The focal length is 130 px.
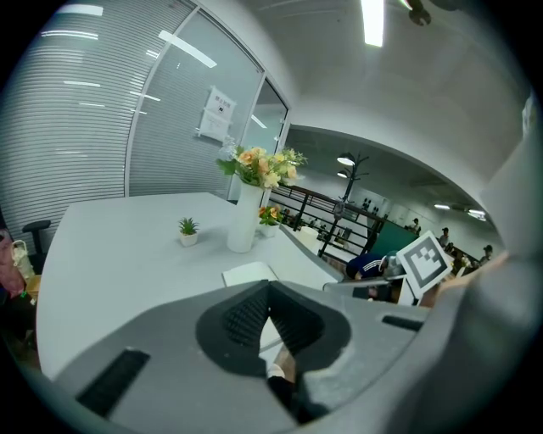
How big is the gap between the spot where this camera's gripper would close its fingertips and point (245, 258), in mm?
324

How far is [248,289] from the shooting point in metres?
0.08

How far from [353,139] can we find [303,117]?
38.81 inches

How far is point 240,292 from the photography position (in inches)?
3.12

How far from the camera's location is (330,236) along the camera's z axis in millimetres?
1820

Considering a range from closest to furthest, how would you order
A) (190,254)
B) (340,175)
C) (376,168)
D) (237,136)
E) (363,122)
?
(190,254), (237,136), (363,122), (376,168), (340,175)

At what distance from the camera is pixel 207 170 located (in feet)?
3.89

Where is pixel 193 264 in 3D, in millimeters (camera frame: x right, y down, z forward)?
(-213, 133, 315)

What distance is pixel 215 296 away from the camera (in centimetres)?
7.0

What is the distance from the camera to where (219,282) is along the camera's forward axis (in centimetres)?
28.9

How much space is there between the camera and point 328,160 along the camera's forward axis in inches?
172.58

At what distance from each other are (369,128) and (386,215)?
150.40 inches

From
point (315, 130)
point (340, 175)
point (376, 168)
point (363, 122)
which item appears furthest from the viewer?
point (340, 175)

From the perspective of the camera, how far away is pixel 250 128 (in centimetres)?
148.0

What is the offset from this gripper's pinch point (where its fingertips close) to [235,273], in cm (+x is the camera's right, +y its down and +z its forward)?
(-10.3, 10.2, 21.6)

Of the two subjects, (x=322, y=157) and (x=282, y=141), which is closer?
(x=282, y=141)

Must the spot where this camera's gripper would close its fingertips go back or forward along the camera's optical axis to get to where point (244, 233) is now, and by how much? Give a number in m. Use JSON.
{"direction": "forward", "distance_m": 0.300}

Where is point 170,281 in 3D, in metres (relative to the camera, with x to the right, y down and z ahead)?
(-0.234, 0.154, 0.237)

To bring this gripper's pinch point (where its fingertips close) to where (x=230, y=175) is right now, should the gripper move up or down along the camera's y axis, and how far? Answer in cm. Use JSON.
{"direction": "up", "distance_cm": 17.7}

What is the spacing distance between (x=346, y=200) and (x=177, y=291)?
200.3cm

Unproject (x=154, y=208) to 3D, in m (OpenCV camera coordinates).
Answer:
(-0.586, -0.044, 0.519)

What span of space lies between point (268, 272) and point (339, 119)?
2.56 metres

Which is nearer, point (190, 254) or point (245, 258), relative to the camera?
point (190, 254)

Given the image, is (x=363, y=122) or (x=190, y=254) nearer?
(x=190, y=254)

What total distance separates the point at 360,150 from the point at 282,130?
8.357ft

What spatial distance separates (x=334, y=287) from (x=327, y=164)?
17.020ft

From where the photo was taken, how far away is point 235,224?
0.41 m
